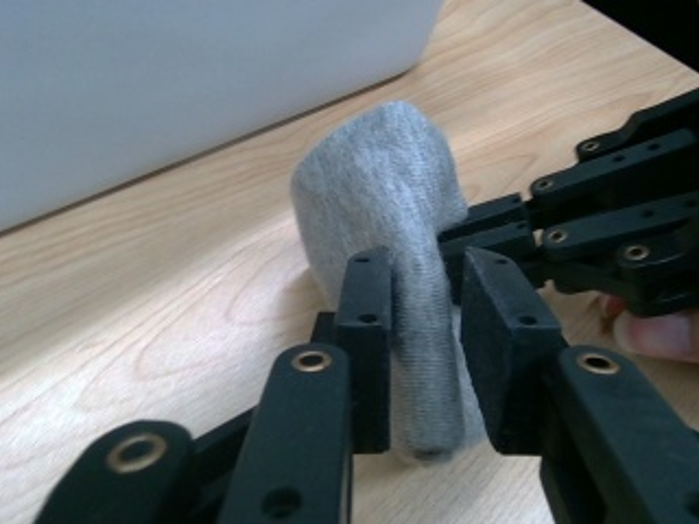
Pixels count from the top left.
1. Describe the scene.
Black gripper jaws in the foreground close around a folded piece of grey knitted fabric on a light wood-grain surface. A second black gripper reaches in from the right and also touches the fabric, with a person's fingertips visible below it. A large pale, smooth-sided object stands at the upper left.
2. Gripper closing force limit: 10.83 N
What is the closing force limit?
The closing force limit is 10.83 N.
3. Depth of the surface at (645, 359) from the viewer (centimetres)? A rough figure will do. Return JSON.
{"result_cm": 17}
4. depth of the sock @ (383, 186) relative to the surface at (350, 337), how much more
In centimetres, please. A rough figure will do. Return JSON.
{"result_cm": 4}
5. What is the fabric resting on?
A wood-grain surface.
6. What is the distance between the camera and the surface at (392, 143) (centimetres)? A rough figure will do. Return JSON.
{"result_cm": 12}
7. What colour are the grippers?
The grippers are black.
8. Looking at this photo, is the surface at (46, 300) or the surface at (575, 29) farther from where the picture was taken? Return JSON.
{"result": "surface at (575, 29)"}
